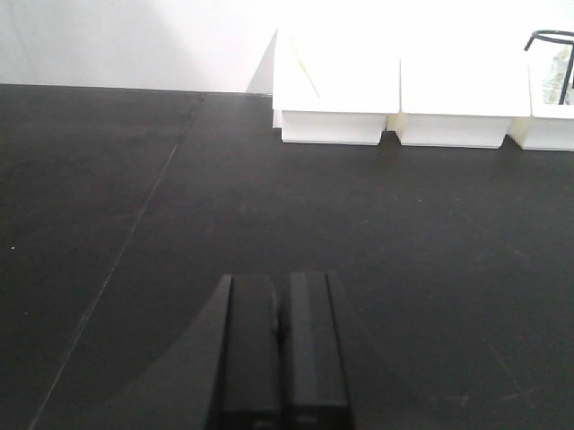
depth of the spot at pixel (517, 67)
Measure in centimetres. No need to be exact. 54 cm
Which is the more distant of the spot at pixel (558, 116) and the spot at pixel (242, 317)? the spot at pixel (558, 116)
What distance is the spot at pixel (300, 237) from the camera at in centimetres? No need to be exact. 40 cm
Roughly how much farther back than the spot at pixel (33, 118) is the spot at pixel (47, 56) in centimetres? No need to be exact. 12 cm
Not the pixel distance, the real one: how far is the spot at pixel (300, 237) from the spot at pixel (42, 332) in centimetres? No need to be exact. 21 cm
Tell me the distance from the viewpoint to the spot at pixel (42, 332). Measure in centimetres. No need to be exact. 30 cm
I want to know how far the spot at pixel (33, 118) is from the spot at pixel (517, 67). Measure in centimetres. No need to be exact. 64 cm
